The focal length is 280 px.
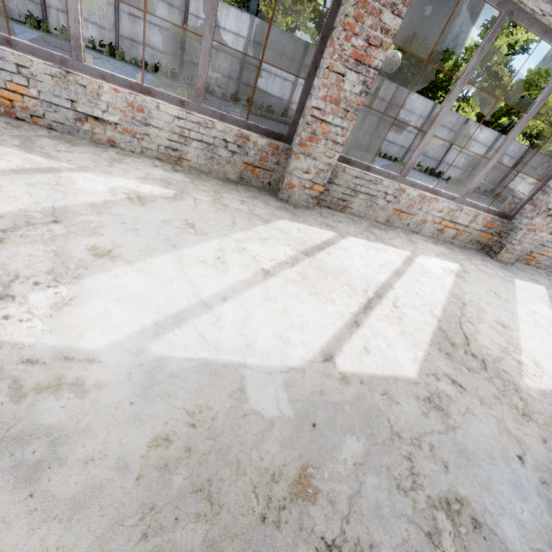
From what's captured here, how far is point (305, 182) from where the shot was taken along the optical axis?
3.94 meters

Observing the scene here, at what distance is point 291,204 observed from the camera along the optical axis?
13.5 feet

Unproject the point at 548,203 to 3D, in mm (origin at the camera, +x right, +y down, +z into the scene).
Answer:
(4644, -1225, 4695)

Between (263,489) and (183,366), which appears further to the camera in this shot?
(183,366)

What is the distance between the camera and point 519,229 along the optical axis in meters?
5.05

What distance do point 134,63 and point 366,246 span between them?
1644 centimetres

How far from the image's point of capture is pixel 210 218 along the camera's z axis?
307cm

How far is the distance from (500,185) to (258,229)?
26.1 m

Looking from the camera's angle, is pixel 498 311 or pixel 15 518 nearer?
pixel 15 518

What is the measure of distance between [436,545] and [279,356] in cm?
127

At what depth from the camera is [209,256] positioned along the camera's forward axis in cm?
256

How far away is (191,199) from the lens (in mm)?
3242

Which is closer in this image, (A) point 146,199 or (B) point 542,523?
(B) point 542,523

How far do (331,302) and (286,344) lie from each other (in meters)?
0.78

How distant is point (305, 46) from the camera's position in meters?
14.6

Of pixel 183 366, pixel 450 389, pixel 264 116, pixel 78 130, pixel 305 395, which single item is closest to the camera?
pixel 183 366

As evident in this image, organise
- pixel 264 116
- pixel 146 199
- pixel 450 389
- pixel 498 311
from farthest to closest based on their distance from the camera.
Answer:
1. pixel 264 116
2. pixel 498 311
3. pixel 146 199
4. pixel 450 389

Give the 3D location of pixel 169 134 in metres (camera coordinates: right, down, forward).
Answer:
(-1.36, -1.81, 3.53)

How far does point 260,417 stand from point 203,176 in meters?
3.26

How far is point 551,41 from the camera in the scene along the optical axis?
3.43 metres

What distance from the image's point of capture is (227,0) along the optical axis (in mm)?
16703

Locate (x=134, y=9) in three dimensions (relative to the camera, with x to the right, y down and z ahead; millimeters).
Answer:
(-6654, -12555, 13023)

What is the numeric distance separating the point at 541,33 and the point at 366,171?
2.44 m
